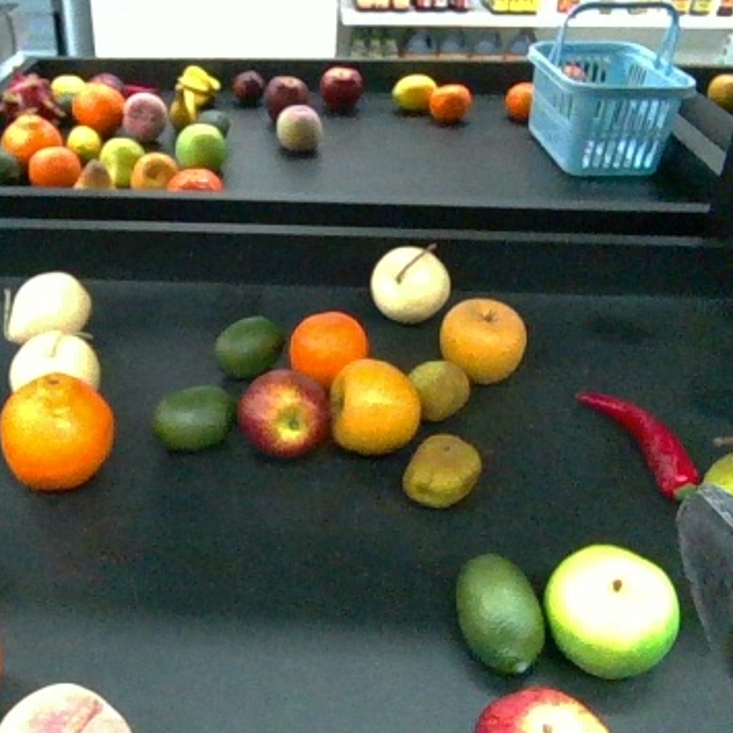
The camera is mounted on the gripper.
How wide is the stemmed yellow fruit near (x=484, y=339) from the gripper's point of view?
The stemmed yellow fruit near (x=484, y=339) measures 8.6 cm across.
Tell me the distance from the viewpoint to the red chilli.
From the viewpoint of this photo, the red chilli is 74.7 cm away.
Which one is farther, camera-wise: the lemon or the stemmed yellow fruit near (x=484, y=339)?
Of the lemon and the stemmed yellow fruit near (x=484, y=339), the camera is farther from the lemon.
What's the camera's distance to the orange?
The camera sees the orange at a depth of 79.0 cm.
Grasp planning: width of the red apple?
To fit around the red apple, the fingers should spread 8.2 cm.
